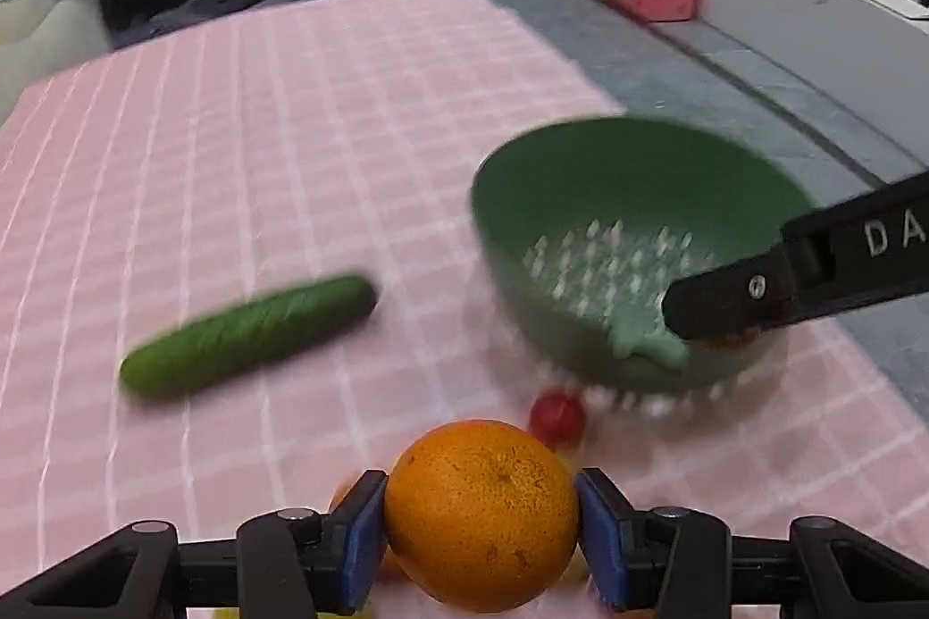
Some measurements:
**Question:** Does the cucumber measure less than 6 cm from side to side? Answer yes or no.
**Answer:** Yes.

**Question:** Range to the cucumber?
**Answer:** 35.0 cm.

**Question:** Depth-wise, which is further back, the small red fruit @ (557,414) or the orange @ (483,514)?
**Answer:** The small red fruit.

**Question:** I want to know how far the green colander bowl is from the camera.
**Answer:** 43.8 cm.

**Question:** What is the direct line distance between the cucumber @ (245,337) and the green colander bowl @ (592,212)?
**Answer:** 23.5 cm.

